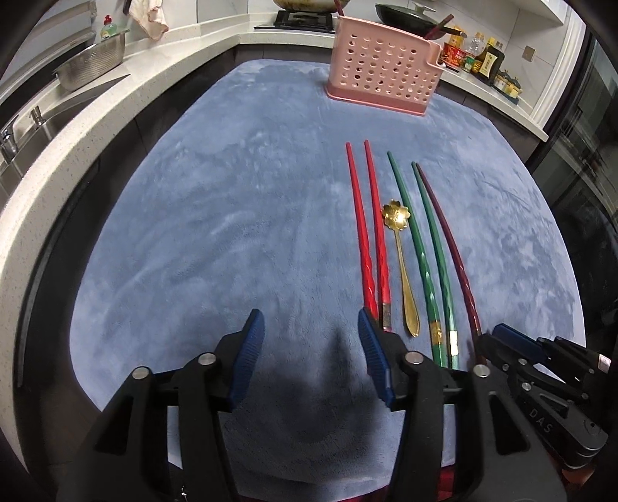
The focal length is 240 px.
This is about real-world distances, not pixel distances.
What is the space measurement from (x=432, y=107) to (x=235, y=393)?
558 mm

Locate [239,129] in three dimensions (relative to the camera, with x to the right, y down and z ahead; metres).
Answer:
(-0.087, -0.152, 0.261)

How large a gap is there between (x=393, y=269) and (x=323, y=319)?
0.236ft

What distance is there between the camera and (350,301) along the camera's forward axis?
170mm

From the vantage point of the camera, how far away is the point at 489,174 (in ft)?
0.95

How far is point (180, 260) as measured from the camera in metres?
0.17

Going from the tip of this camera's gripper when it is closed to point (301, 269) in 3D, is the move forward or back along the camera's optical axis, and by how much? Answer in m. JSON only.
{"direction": "forward", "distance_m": 0.047}

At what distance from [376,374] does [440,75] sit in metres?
0.44

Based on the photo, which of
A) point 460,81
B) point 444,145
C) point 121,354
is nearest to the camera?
point 121,354

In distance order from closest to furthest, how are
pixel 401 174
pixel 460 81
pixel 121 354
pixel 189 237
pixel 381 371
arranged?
pixel 381 371 < pixel 121 354 < pixel 189 237 < pixel 401 174 < pixel 460 81

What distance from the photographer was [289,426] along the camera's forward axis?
0.12 metres

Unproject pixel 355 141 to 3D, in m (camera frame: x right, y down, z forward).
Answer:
(0.057, -0.136, 0.269)

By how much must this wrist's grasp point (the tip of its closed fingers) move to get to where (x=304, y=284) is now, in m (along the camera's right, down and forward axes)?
(-0.004, -0.011, 0.042)

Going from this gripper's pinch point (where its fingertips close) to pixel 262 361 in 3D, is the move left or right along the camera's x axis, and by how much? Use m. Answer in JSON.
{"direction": "left", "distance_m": 0.031}

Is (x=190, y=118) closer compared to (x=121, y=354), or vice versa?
(x=121, y=354)

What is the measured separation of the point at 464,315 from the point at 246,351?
181 millimetres

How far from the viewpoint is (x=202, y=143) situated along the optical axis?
0.24 metres

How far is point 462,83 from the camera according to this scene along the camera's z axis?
1.754 feet

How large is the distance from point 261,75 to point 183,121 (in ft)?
0.67

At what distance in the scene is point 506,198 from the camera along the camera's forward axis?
0.878 ft

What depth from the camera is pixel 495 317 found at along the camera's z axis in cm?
17.1

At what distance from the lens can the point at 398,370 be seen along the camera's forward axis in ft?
0.24

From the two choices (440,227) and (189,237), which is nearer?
(189,237)

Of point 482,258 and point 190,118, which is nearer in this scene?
point 482,258

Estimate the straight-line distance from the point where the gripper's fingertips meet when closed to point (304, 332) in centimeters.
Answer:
3.2

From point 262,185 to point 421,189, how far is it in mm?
169

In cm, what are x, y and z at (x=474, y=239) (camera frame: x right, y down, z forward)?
(17.9, -1.2, 21.5)
